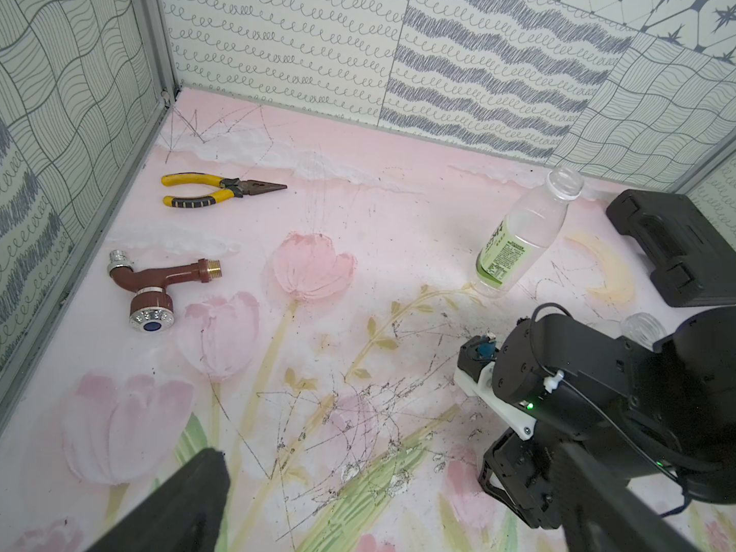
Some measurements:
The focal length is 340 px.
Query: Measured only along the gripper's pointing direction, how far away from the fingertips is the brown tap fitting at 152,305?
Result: Approximately 23.4 cm.
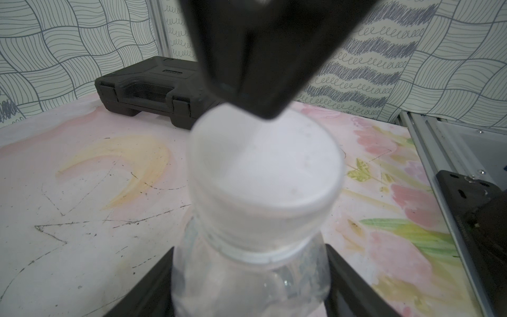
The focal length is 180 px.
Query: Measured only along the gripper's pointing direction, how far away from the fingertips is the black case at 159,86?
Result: Approximately 30.3 cm.
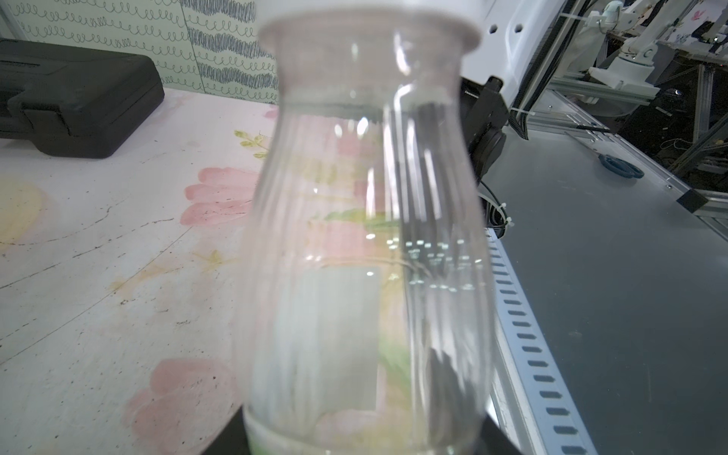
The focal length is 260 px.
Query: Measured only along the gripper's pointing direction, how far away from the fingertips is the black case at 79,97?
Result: Approximately 25.9 cm.
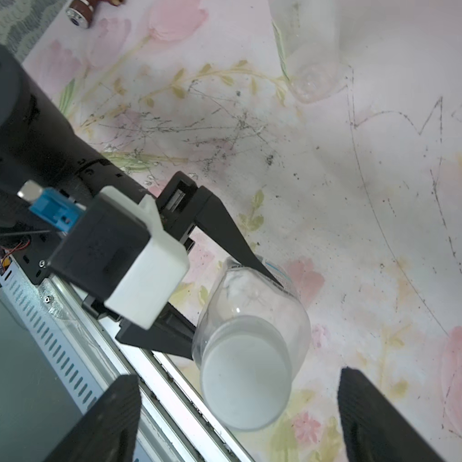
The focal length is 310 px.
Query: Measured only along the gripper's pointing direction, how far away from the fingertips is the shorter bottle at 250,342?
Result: Approximately 2.9 cm.
